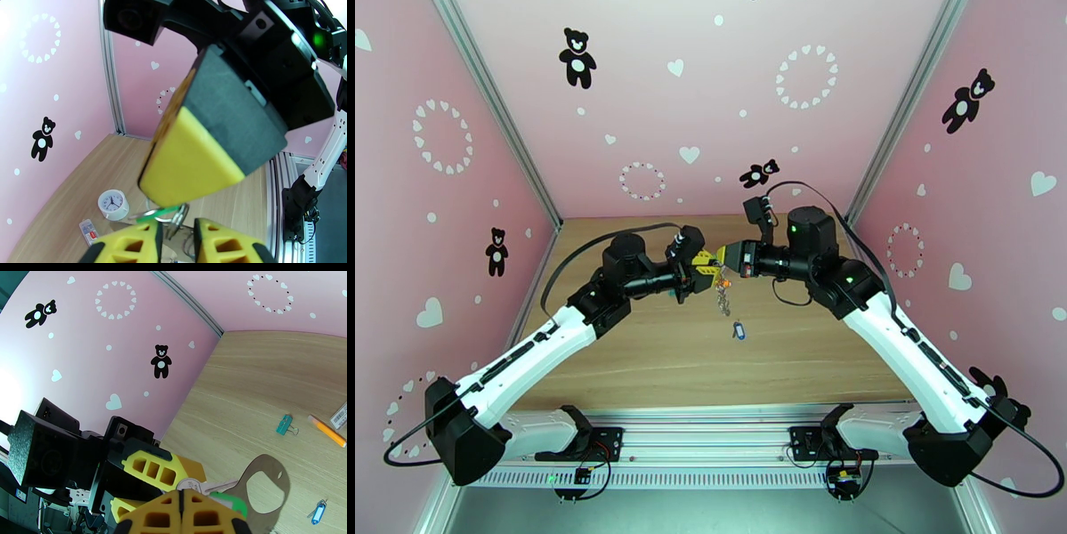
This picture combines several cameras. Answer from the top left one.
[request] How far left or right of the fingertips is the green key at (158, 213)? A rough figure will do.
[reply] Approximately 1 centimeter left.
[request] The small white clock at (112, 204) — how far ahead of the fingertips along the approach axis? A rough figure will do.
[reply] Looks like 27 centimeters.
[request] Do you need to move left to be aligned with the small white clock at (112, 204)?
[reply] yes
